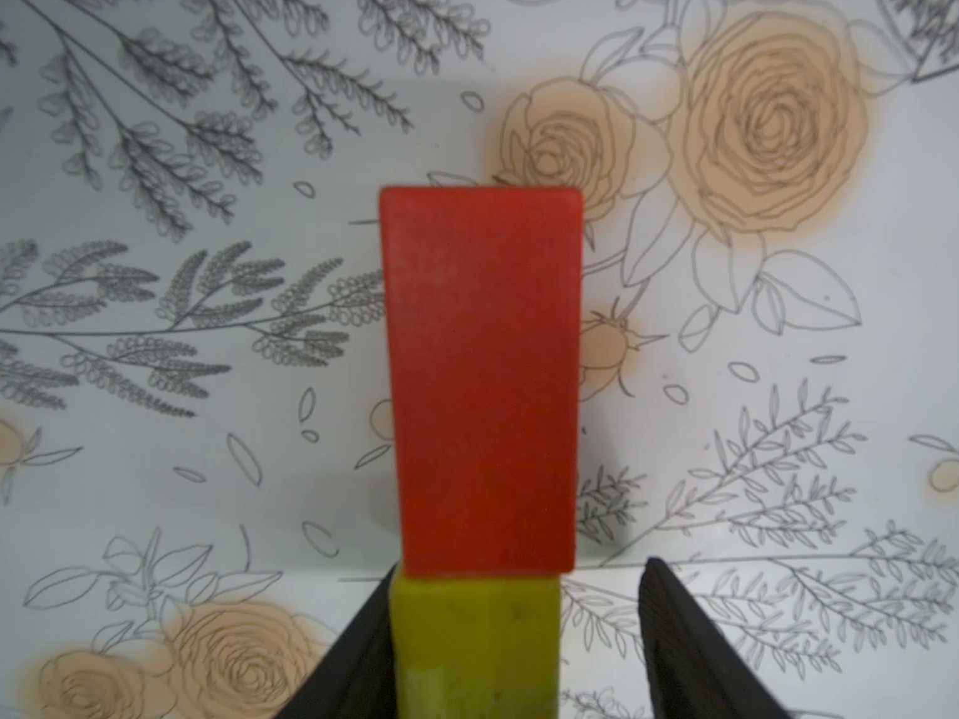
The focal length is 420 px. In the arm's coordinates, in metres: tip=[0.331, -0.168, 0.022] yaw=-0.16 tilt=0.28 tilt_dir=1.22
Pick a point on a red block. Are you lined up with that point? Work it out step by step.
Red block: pixel (485, 475)
Where the gripper would land: (522, 579)
Error right in the picture ~ -0.008 m
Error up in the picture ~ 0.035 m
Picture right, in the arm's axes = (cos(yaw), sin(yaw)) = (cos(-0.16), sin(-0.16)) = (0.987, -0.159)
Picture up, in the arm's axes = (-sin(yaw), cos(yaw)) = (0.159, 0.987)
Move = error right * picture right + error up * picture up = -0.008 * (0.987, -0.159) + 0.035 * (0.159, 0.987) = (-0.002, 0.036) m
Target = tip + move = (0.331, -0.168) + (-0.002, 0.036) = (0.329, -0.132) m
Distance to move = sqrt((-0.002)**2 + 0.036**2) = 0.036 m
Lined up (within 0.02 m)? 0.036 >= 0.02, so no
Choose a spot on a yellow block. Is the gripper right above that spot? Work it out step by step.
Yellow block: pixel (472, 629)
Where the gripper would land: (522, 579)
Error right in the picture ~ -0.010 m
Error up in the picture ~ 0.008 m, ignoring height (the point only appears below the landing spot because of the viewpoint)
Picture right, in the arm's axes = (cos(yaw), sin(yaw)) = (cos(-0.16), sin(-0.16)) = (0.987, -0.159)
Picture up, in the arm's axes = (-sin(yaw), cos(yaw)) = (0.159, 0.987)
Move = error right * picture right + error up * picture up = -0.010 * (0.987, -0.159) + 0.008 * (0.159, 0.987) = (-0.009, 0.009) m
Target = tip + move = (0.331, -0.168) + (-0.009, 0.009) = (0.322, -0.159) m
Distance to move = sqrt((-0.009)**2 + 0.009**2) = 0.013 m
Lined up (within 0.02 m)? 0.013 < 0.02, so yes
